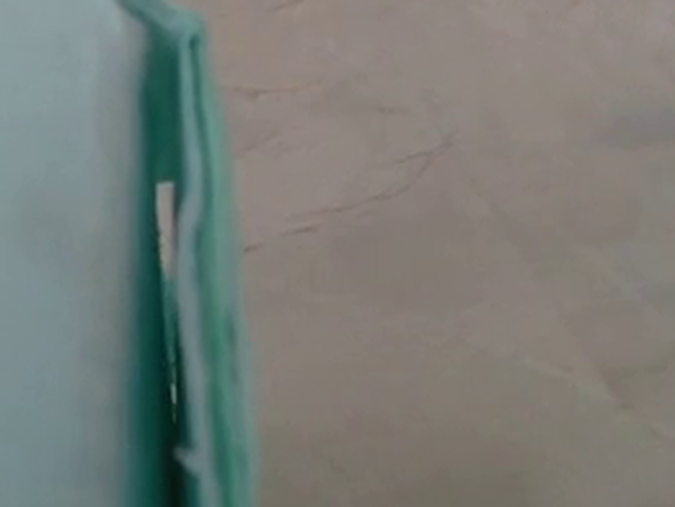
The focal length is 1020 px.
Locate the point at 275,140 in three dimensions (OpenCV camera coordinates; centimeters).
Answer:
(-0.9, -1.6, 14.7)

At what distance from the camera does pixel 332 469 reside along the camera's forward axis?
13.4 centimetres

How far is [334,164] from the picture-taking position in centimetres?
14.5

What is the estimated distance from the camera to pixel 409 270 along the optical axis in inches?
5.53

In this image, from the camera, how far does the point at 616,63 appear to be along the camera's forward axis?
0.146 metres

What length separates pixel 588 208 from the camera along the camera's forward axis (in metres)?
0.141

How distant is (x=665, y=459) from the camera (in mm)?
132

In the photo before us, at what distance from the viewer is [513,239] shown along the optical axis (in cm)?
14.1

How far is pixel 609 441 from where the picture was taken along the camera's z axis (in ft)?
0.437

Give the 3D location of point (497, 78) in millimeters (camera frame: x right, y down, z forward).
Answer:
(22, -25, 147)

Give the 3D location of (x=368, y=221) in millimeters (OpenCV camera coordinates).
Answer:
(4, -5, 143)

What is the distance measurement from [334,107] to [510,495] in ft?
0.187

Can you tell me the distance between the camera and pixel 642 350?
136 millimetres
